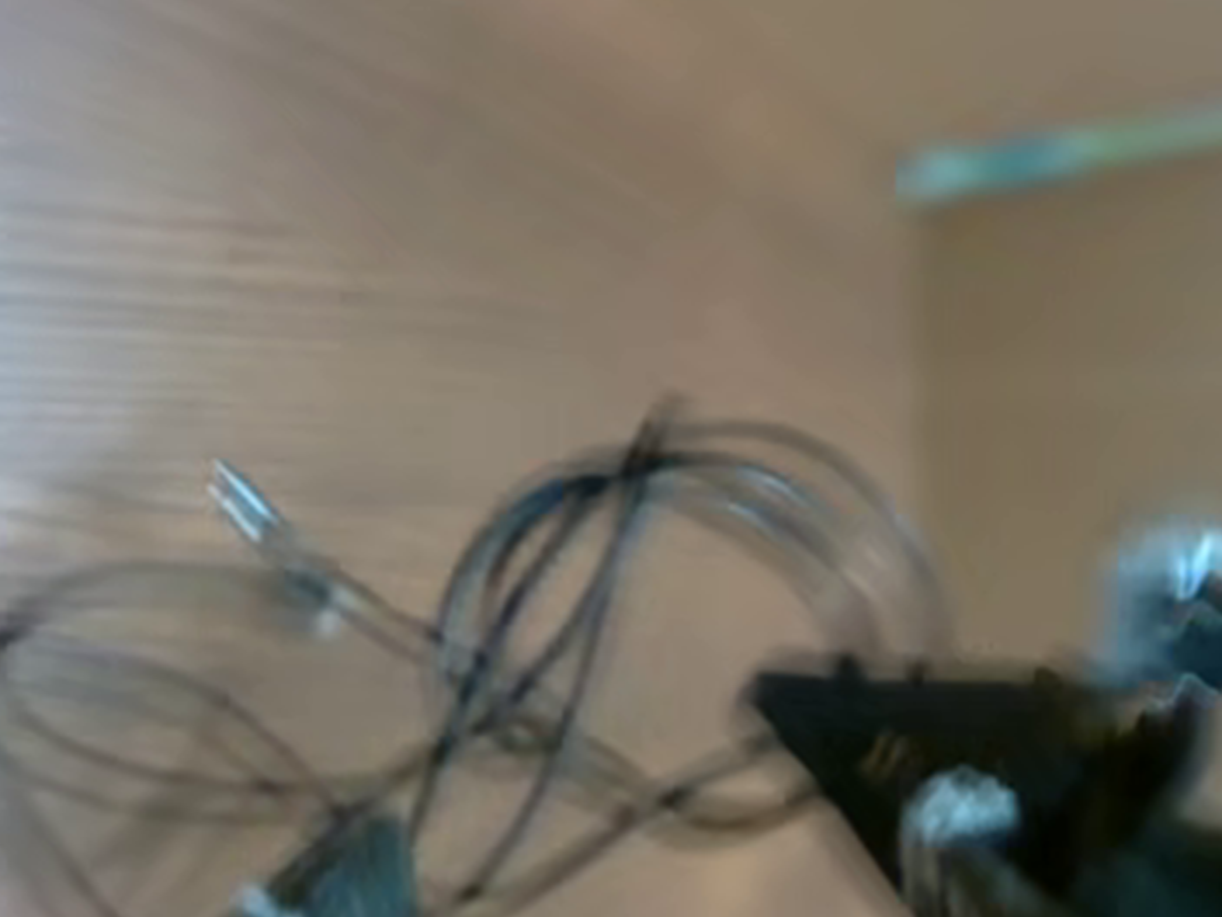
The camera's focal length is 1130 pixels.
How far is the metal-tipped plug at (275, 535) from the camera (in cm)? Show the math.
Physical span ≈ 8.9 cm
Edge pixels: (220, 464), (338, 618)
Apparent span = √((338 − 220)² + (618 − 464)²) = 194 px
Distance from the camera = focal length × physical span ÷ apparent span = 1130 × 8.9 ÷ 194 = 51.8 cm
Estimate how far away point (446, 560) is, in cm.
57.7
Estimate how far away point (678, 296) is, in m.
0.767
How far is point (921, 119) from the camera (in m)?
0.985
